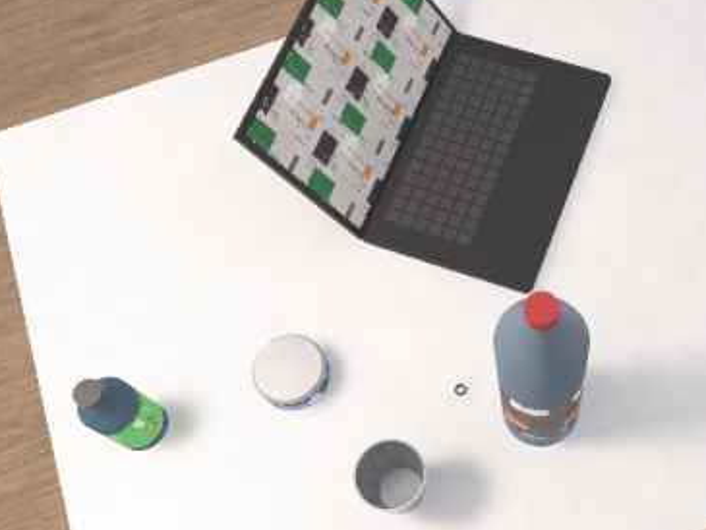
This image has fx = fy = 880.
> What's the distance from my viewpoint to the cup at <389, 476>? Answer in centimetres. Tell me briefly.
About 98.3 centimeters.
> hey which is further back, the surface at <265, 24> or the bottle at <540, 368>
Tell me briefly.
Farther: the surface at <265, 24>
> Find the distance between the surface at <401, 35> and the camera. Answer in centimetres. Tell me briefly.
114.7 centimeters from the camera.
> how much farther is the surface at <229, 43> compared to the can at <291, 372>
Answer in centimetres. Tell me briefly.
118.4 centimeters.
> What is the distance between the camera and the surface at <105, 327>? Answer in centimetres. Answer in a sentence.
The surface at <105, 327> sits about 113.5 centimeters away.
